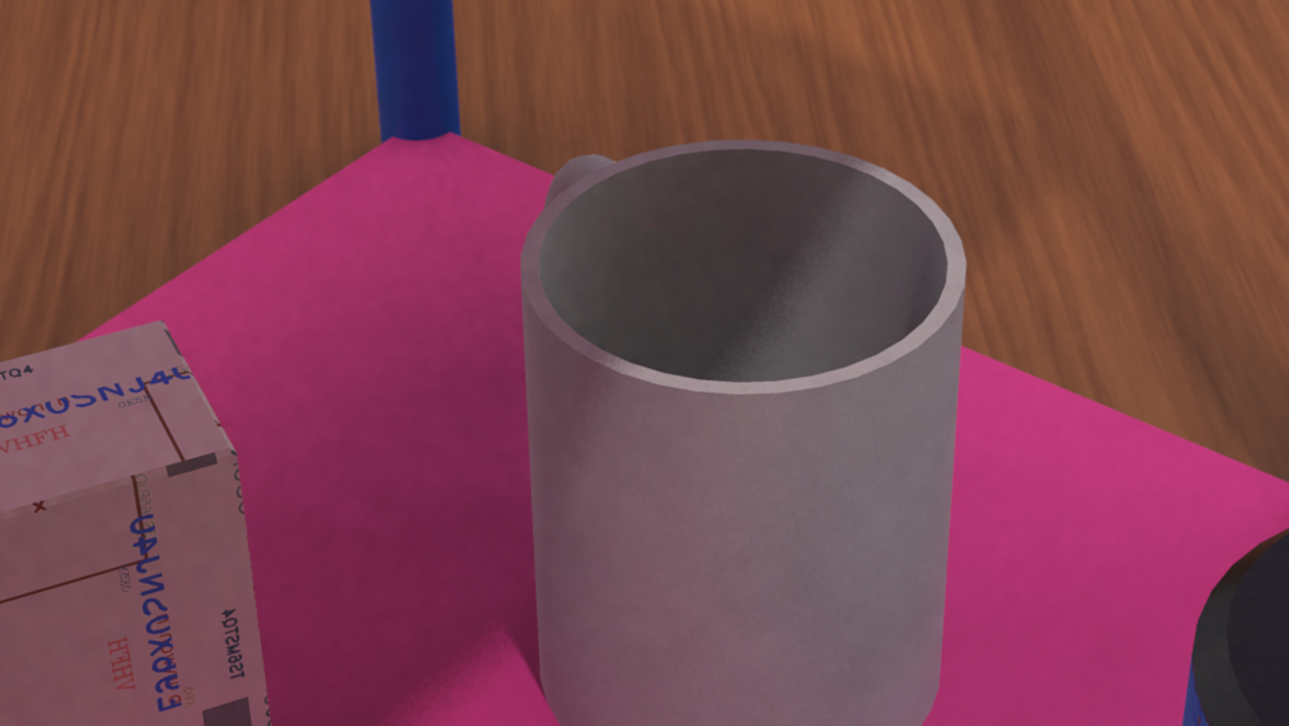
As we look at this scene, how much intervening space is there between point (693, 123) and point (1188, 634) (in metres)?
0.214

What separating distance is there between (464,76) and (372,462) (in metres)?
0.165

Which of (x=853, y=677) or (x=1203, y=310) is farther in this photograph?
(x=1203, y=310)

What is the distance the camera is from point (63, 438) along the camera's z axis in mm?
437

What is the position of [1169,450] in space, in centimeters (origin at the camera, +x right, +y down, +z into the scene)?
(10.5, 1.7, 57.4)

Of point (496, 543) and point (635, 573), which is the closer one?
point (635, 573)

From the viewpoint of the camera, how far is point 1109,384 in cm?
60.8

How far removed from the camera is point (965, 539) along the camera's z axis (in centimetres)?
55.3

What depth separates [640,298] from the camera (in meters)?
0.514

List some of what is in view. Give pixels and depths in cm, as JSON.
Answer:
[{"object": "mug", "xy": [740, 486], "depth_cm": 45.6}]

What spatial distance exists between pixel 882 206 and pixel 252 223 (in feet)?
0.694

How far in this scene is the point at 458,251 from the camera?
0.634m

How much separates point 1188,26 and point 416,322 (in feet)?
0.757

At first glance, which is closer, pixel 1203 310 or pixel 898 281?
pixel 898 281

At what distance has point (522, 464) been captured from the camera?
1.882ft

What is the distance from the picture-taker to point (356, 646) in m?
0.531

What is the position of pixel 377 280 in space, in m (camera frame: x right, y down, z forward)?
(-0.058, -0.018, 0.625)

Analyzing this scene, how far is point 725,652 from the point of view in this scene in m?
0.477
